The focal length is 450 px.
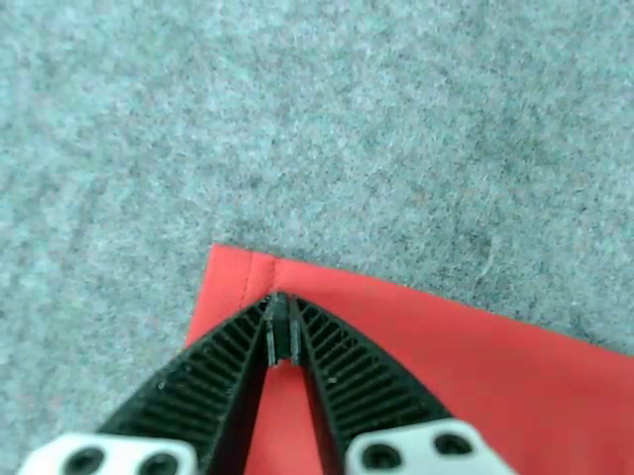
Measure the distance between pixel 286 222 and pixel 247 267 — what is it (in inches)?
0.70

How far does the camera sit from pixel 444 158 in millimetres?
140

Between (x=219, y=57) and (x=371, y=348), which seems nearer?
(x=371, y=348)

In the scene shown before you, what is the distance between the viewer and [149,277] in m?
0.13

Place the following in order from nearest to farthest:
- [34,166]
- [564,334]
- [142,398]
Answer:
1. [142,398]
2. [34,166]
3. [564,334]

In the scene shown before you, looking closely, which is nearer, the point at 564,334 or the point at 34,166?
the point at 34,166

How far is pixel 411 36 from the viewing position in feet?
0.45

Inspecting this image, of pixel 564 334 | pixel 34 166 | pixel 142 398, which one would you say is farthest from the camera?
pixel 564 334

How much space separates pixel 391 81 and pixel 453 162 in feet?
0.10

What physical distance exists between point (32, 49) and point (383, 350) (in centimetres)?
12.2

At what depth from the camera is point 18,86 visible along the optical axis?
0.12 m

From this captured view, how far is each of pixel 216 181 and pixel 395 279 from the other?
0.202 feet

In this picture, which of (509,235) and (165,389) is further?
(509,235)

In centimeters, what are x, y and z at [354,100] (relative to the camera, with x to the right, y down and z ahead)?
(1.5, -3.9, 13.6)

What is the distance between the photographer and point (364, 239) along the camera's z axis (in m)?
0.14

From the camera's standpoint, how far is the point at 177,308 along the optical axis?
13.0 cm

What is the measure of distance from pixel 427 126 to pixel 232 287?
3.01 inches

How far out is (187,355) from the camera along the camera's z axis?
0.321 feet

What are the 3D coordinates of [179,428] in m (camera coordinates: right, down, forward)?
(-0.022, 0.035, 0.081)

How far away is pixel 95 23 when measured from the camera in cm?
12.5

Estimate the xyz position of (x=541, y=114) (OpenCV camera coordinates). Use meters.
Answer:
(0.075, -0.037, 0.144)

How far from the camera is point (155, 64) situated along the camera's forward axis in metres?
0.13

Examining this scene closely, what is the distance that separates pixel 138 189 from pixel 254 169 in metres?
0.03
